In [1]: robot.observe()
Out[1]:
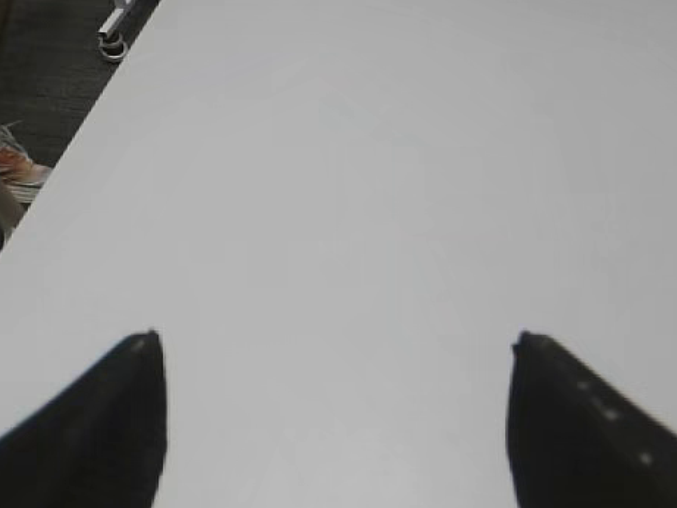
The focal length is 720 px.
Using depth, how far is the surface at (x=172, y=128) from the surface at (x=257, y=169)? About 7 centimeters apart.
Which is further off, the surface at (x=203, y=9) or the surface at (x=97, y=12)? I'd go with the surface at (x=97, y=12).
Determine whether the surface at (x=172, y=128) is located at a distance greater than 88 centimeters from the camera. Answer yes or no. No
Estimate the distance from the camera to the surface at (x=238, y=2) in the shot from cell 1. It's roughly 59 centimeters from the lens.
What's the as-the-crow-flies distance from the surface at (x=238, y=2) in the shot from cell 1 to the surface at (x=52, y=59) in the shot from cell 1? That's roughly 105 centimeters.
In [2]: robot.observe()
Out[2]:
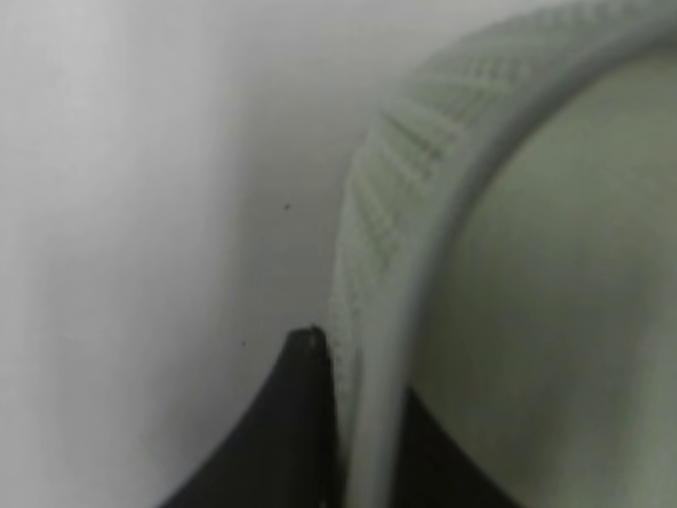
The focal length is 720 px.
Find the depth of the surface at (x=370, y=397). Close to 10 centimeters.
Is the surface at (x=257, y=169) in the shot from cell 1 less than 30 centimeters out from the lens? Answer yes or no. No
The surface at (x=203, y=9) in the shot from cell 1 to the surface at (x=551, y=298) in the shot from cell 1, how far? Best guess: 37 centimeters.
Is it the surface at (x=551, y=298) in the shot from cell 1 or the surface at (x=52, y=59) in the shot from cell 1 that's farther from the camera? The surface at (x=52, y=59) in the shot from cell 1 is further.
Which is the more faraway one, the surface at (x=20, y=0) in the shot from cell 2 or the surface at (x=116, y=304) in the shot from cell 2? The surface at (x=116, y=304) in the shot from cell 2 is the more distant one.
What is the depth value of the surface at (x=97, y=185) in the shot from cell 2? 18 centimeters, roughly.
